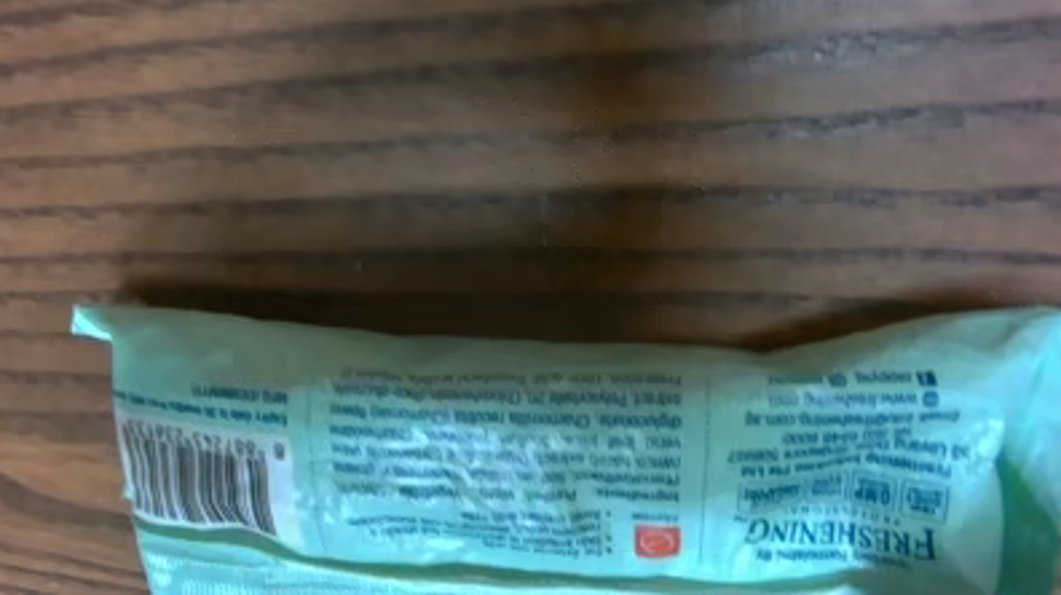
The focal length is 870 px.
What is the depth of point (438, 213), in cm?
12.2
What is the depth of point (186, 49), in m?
0.122
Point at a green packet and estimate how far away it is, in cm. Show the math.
Pixel: (529, 558)
Edges: (145, 564), (1056, 567)
Span in pixels = sqrt((1056 - 145)**2 + (567 - 564)**2) = 911 px
Actual span ~ 11.2 cm
Distance = focal length * actual span / span in pixels = 870 * 11.2 / 911 = 10.7 cm
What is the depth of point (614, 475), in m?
0.099
